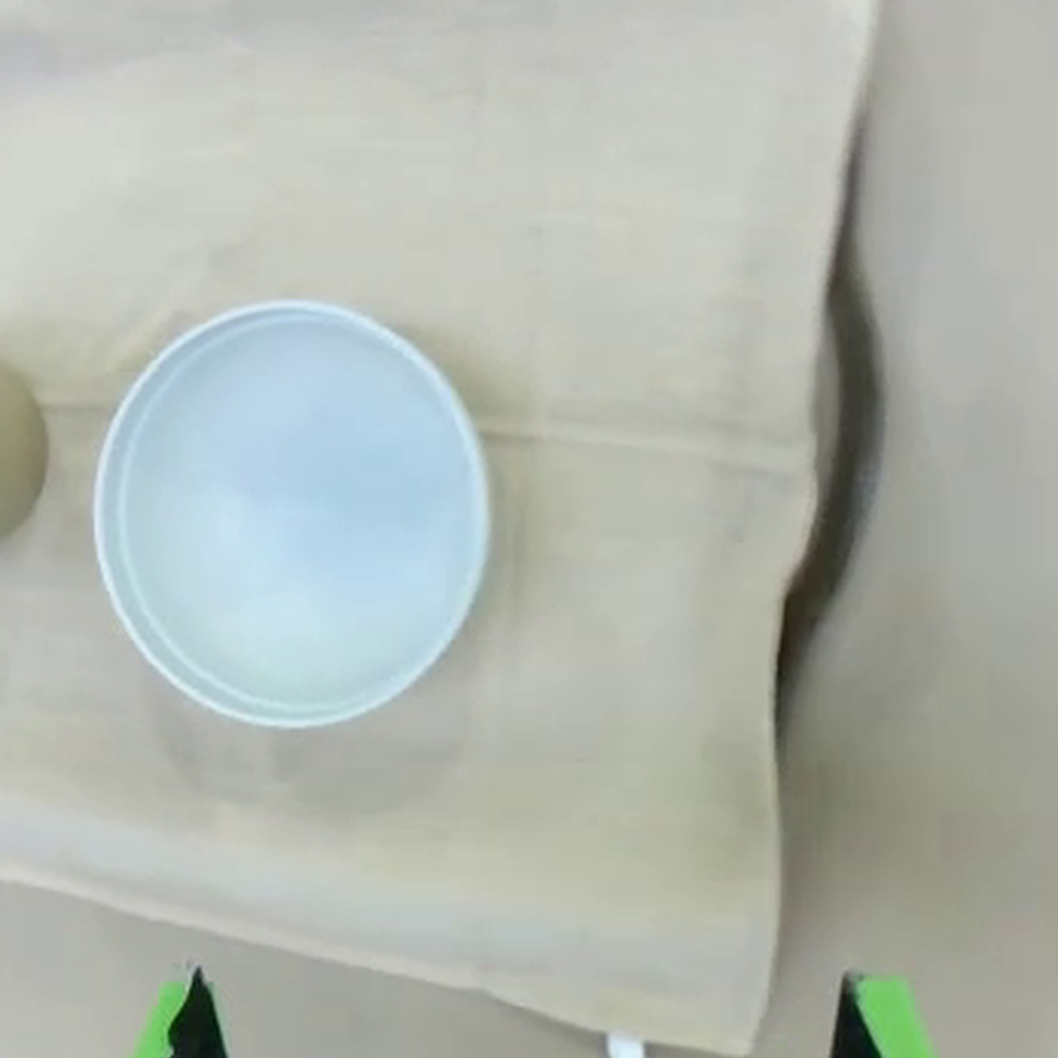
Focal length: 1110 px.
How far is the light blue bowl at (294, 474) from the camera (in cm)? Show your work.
Physical size ~ 12.0 cm
Opposite edges: (292, 303), (292, 727)
Size in the image = 727 - 303 = 424 px
Distance = focal length * physical size / size in the image = 1110 * 12.0 / 424 = 31.4 cm
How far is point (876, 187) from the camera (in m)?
0.29
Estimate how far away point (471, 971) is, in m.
0.36
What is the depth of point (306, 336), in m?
0.31
